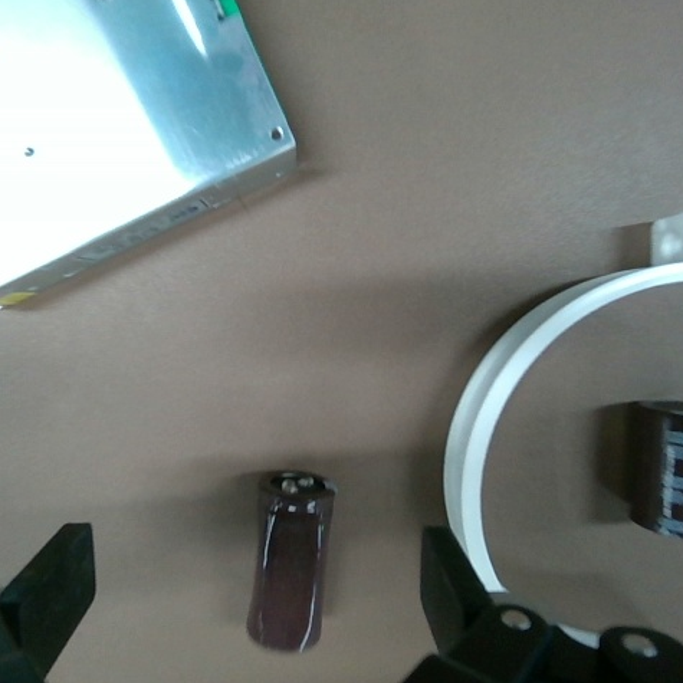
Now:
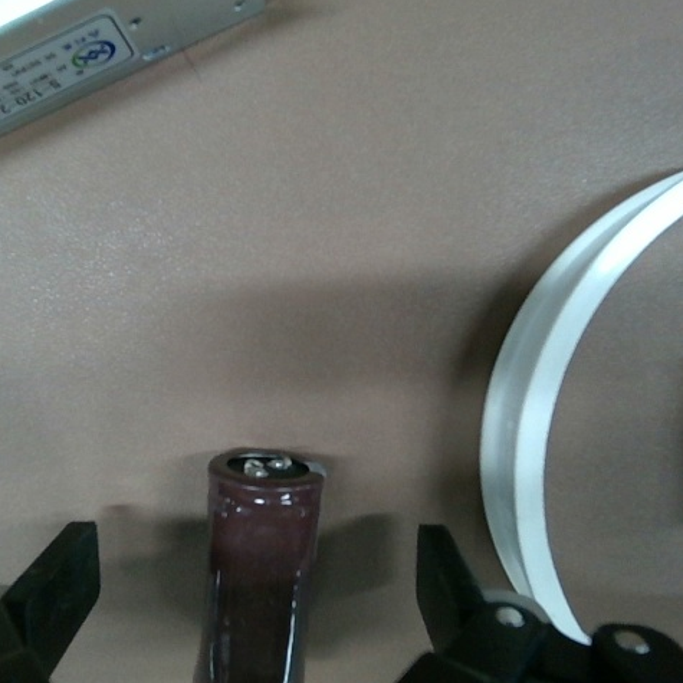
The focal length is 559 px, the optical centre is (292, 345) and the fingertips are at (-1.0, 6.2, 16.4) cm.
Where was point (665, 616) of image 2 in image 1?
[575, 589]
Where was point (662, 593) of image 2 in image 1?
[570, 572]
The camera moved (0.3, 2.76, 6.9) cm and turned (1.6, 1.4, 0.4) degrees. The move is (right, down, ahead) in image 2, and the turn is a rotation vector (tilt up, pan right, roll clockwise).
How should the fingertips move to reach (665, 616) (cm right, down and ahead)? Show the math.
Match in image 1: (575, 589)
Lens distortion: small
Without the rotation = (575, 589) rotated by (-1.6, -1.4, -0.4) degrees = (563, 603)
Disparity in x = 563 - 665 = -102 px
Pixels from centre = 563 - 292 = 271 px
Depth = (focal length * move right - pixels from centre * move ahead) / disparity = (559 * 0.3 - 271 * 6.9) / (-102) = (167.7 - 1869.9) / (-102) = -1702.2 / (-102) = 16.7 cm
Right of the camera ~ 11.3 cm
Down from the camera ~ 8.2 cm
Offset = (right, down, depth) - fingertips = (11.3, 8.2, 16.7) - (-1.0, 6.2, 16.4) = (12.3, 2.0, 0.3) cm
Between the fingers? no
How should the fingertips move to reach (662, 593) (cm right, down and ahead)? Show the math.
Match in image 1: (570, 572)
Lens distortion: small
Without the rotation = (570, 572) rotated by (-1.6, -1.4, -0.4) degrees = (558, 586)
Disparity in x = 558 - 662 = -104 px
Pixels from centre = 558 - 292 = 266 px
Depth = (focal length * move right - pixels from centre * move ahead) / disparity = (559 * 0.3 - 266 * 6.9) / (-104) = (167.7 - 1835.4) / (-104) = -1667.7 / (-104) = 16.0 cm
Right of the camera ~ 10.7 cm
Down from the camera ~ 7.2 cm
Offset = (right, down, depth) - fingertips = (10.7, 7.2, 16.0) - (-1.0, 6.2, 16.4) = (11.7, 1.0, -0.4) cm
Between the fingers? no
